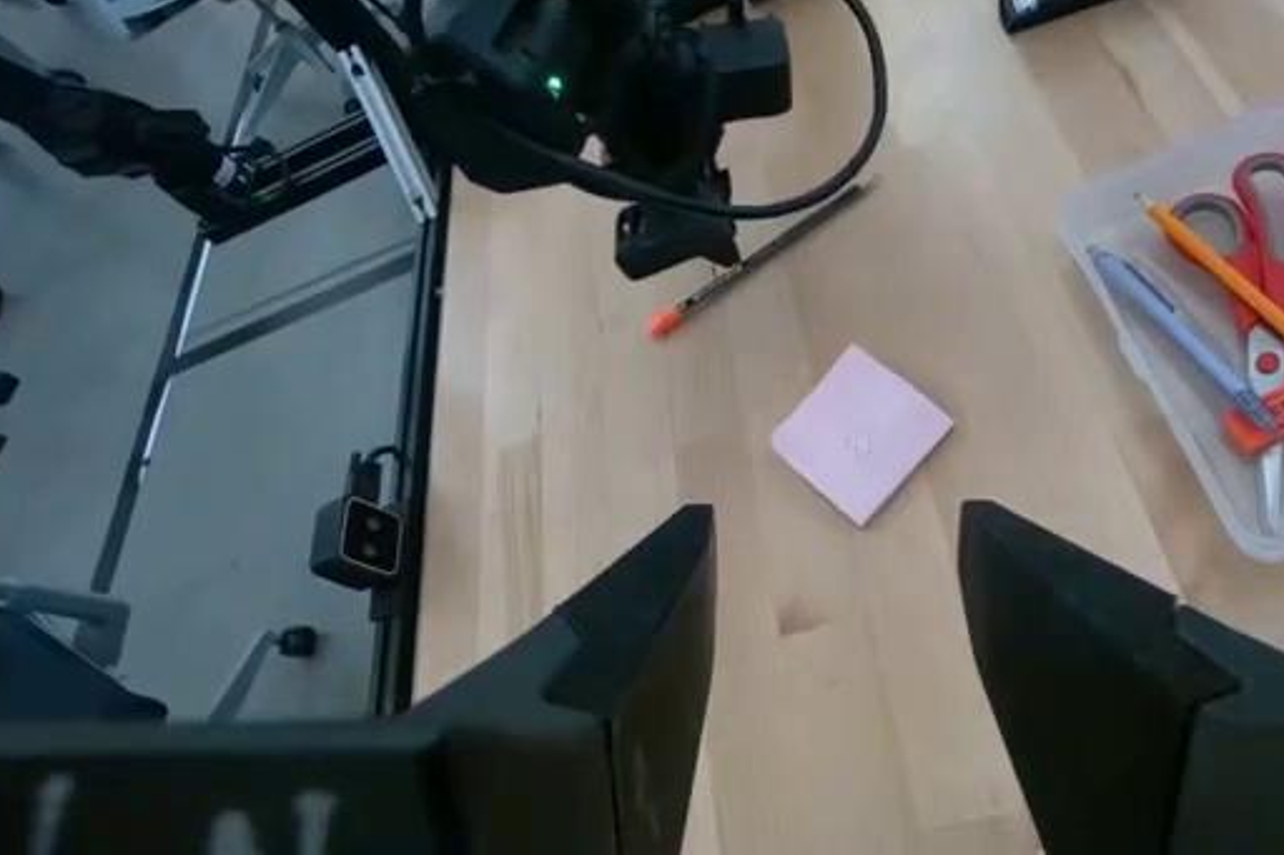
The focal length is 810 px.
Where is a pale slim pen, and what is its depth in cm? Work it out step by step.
Pixel: (1127, 279)
Endpoints: (1089, 247), (1275, 419)
Size in the image = sqrt((1275 - 1089)**2 + (419 - 247)**2) = 253 px
True size ~ 13.3 cm
Distance from the camera = focal length * true size / size in the image = 810 * 13.3 / 253 = 42.6 cm
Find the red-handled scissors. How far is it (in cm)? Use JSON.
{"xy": [1270, 239], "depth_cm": 40.8}
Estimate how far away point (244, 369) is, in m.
2.265
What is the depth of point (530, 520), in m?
0.508
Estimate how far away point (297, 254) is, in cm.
246.4
